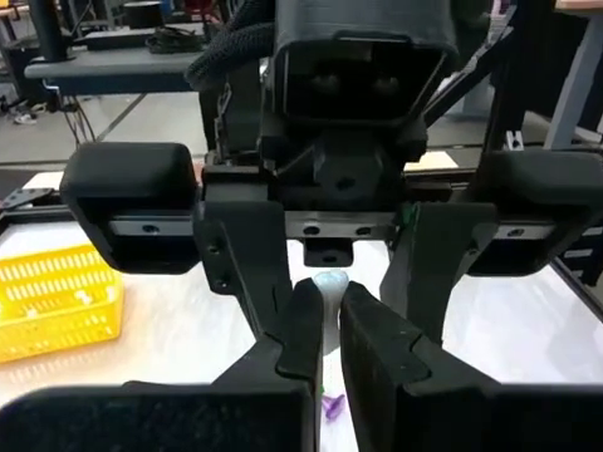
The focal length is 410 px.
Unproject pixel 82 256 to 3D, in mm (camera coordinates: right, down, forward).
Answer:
(-246, 34, 448)

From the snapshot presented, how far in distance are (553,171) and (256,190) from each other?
0.327 ft

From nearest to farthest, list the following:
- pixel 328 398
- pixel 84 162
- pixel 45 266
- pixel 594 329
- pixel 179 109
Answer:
pixel 84 162 < pixel 328 398 < pixel 594 329 < pixel 45 266 < pixel 179 109

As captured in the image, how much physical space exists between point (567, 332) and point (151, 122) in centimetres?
335.0

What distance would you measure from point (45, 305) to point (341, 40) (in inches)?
18.75

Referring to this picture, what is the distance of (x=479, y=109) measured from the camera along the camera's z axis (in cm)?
323.5

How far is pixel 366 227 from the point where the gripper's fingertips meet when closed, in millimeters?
53

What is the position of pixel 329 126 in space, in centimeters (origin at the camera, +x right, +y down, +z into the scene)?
(0.9, -3.4, 13.8)

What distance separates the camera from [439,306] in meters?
0.129

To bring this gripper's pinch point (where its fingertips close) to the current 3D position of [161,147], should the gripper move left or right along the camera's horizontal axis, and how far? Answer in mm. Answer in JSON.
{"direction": "left", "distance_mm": 56}

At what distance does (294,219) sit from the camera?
0.152m

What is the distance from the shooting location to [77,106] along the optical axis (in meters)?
0.948

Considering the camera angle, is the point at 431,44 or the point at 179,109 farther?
the point at 179,109

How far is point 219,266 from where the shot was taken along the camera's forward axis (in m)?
0.145

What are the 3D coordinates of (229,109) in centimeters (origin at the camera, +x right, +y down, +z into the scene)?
(-9.0, -14.4, 50.5)

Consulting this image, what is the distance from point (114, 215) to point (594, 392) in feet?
0.467

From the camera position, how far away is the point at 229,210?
0.127m

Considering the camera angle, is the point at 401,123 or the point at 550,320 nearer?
the point at 401,123

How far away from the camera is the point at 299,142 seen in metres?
0.142

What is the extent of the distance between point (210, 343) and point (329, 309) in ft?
1.087

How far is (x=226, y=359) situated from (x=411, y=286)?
0.951 ft

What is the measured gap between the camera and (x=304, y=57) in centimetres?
10.9

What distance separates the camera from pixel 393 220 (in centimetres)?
15.4

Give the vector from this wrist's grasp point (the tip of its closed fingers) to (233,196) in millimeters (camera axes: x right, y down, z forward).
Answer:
(-31, -30, 24)

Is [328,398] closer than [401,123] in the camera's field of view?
No

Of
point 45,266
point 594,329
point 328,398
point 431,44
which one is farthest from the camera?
point 45,266

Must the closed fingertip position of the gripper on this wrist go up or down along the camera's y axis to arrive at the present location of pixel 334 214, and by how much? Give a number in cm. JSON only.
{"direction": "up", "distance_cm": 2.4}
